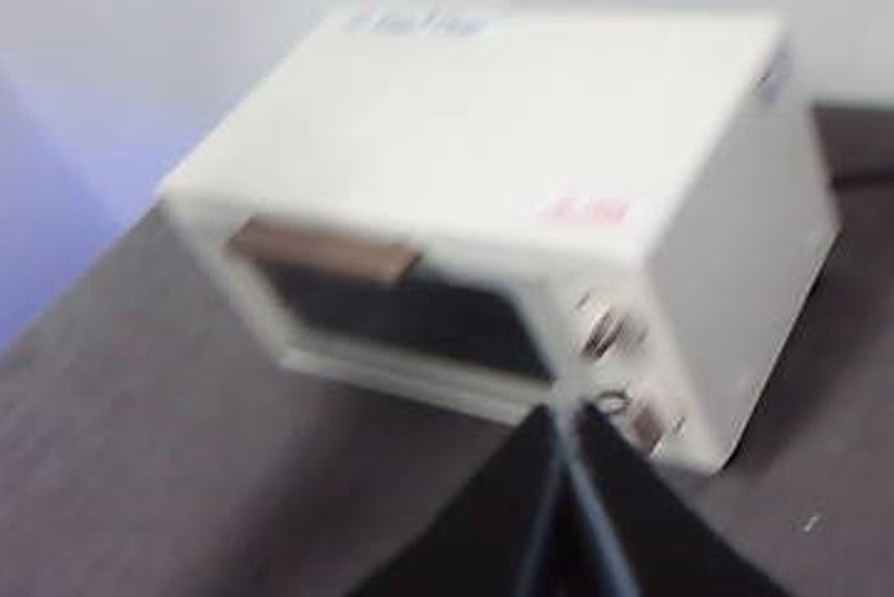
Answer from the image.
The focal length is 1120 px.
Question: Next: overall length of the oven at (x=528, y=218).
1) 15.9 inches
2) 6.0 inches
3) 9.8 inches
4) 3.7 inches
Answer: 1

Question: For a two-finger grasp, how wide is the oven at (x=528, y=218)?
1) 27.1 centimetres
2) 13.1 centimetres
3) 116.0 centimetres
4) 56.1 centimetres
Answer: 1

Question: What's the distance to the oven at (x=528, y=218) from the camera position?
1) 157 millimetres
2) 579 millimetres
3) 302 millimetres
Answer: 2

